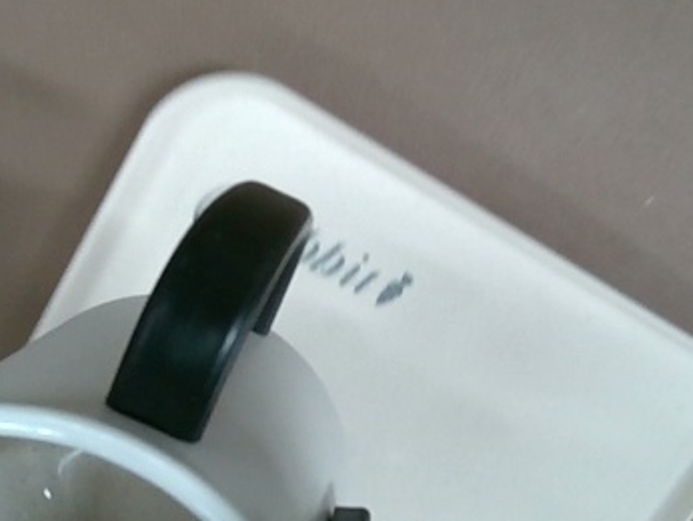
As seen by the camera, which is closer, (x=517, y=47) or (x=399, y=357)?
(x=517, y=47)

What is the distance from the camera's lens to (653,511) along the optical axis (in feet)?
1.215

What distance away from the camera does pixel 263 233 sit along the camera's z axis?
0.121 m

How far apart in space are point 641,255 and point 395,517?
0.512 feet

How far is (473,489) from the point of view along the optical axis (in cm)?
34.3

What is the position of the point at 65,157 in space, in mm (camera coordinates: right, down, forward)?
(-95, -35, 266)

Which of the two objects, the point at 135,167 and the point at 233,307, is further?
the point at 135,167

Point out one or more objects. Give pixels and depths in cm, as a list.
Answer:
- flat cream tray (563, 401): 33.8 cm

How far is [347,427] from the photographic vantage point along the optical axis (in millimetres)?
318

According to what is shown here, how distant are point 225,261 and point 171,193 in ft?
0.540

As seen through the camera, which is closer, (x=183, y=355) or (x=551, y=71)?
(x=183, y=355)

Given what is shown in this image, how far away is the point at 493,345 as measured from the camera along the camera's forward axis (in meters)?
0.322

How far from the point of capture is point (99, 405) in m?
0.114

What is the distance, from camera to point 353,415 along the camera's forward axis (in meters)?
0.317

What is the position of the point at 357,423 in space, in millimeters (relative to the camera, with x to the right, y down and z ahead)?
(5, 67, 319)

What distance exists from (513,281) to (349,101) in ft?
0.327

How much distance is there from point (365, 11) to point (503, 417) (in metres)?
0.178

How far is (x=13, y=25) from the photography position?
25.1 cm
